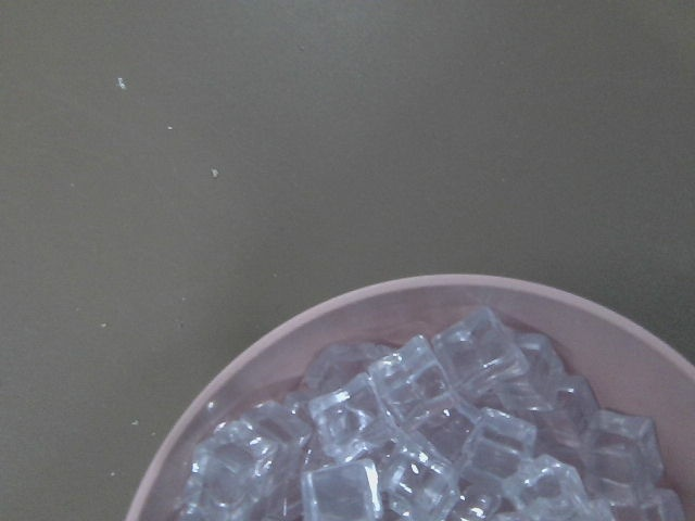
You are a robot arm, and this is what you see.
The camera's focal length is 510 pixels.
the point at column 172, row 197 rearward offset from the point at column 470, row 500 (centimetres) = 7.1
the point at column 577, row 379 distance to camera (centimetres) = 18.9
the point at column 523, row 134 z-depth (centimetres) = 26.1
measured depth of the point at column 534, row 206 (centimetres) = 25.5
